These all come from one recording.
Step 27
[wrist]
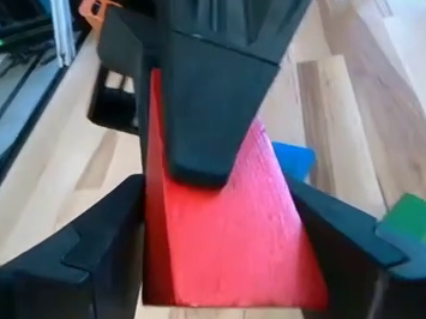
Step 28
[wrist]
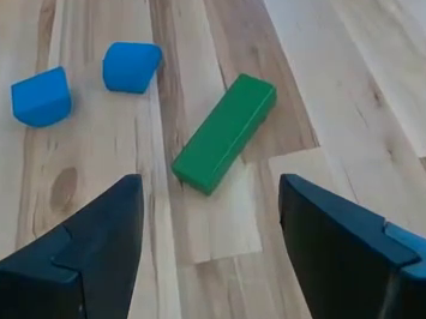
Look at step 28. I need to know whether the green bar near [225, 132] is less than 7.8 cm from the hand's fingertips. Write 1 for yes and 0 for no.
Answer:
0
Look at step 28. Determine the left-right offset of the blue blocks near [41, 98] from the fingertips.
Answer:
10.2 cm to the left
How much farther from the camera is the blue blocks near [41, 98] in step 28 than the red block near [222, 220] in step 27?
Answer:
17.9 cm
